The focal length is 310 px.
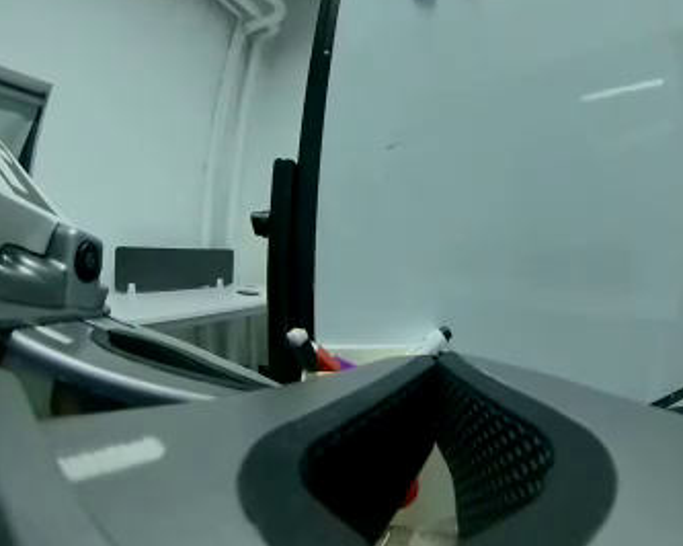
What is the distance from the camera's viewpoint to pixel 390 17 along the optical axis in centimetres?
26.3

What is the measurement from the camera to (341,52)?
27.0 cm

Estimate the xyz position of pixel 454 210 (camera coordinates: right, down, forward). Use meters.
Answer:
(0.107, -0.059, 0.279)

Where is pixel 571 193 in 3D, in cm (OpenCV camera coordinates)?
(25.1, -8.1, 27.1)

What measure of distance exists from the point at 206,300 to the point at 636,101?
78.97 inches

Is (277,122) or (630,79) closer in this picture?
(630,79)

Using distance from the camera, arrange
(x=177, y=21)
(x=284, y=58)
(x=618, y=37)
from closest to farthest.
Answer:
(x=618, y=37)
(x=177, y=21)
(x=284, y=58)

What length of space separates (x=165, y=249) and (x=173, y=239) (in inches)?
7.19

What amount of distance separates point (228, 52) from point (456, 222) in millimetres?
2610

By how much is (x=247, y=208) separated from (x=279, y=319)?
2.27 metres

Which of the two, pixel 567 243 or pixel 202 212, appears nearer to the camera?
pixel 567 243

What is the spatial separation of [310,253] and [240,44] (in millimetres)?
2620

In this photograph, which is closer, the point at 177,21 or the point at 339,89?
the point at 339,89

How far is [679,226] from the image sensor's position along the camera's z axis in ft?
0.87

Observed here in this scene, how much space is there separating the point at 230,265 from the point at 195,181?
0.63 metres

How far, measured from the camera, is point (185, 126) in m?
1.97

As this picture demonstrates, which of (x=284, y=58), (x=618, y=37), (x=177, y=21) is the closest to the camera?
(x=618, y=37)

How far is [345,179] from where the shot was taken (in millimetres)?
282

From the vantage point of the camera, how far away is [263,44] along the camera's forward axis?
2.21 m

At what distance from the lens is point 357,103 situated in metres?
0.28

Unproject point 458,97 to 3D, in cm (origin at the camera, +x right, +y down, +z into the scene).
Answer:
(11.3, -18.0, 26.8)

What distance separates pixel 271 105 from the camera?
2.27 m

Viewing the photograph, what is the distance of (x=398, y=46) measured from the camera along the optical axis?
266mm
